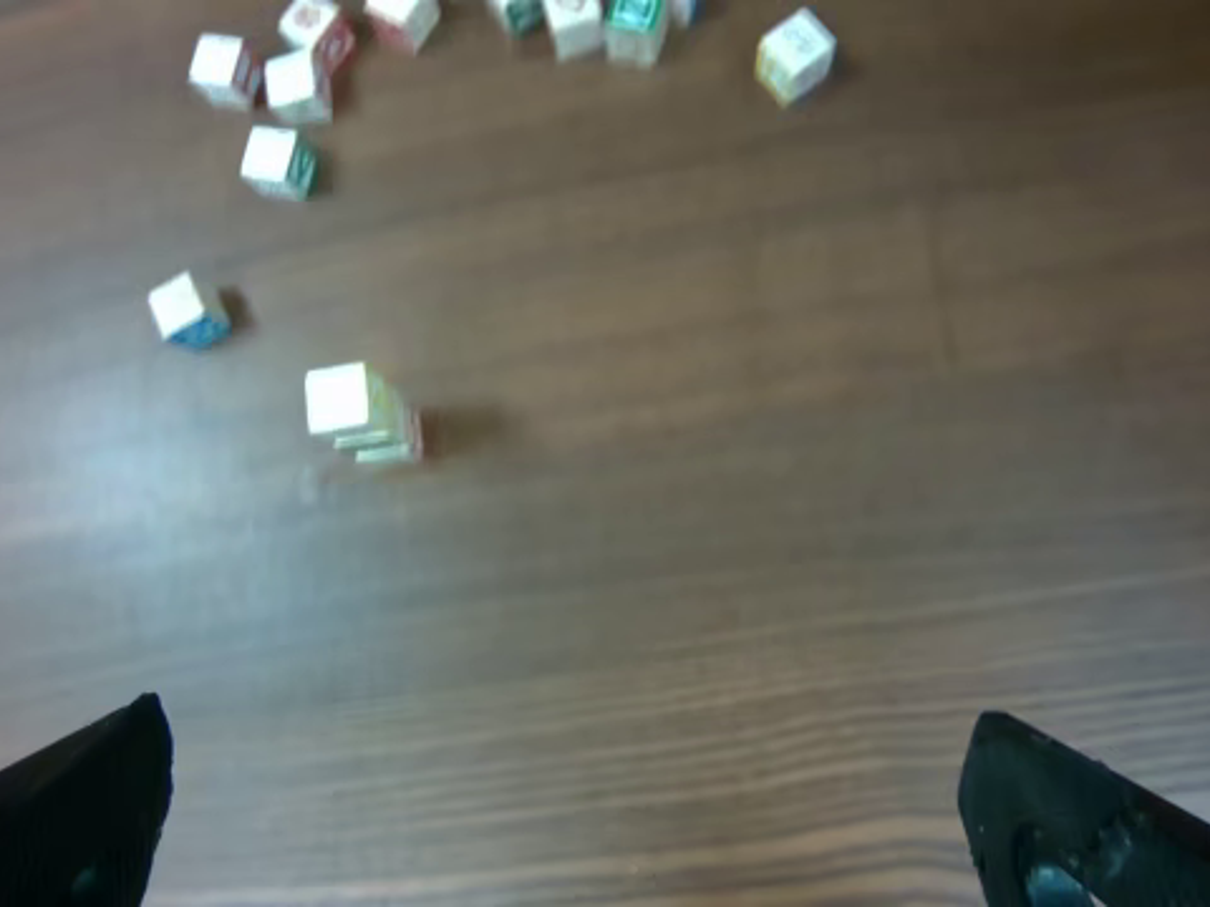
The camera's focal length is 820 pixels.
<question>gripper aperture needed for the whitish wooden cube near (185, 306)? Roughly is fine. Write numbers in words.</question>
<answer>thirty-eight millimetres</answer>
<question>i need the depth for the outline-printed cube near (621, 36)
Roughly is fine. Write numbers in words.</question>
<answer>four hundred eighty-four millimetres</answer>
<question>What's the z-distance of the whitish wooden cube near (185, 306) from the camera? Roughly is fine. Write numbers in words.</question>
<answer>four hundred eighty-five millimetres</answer>
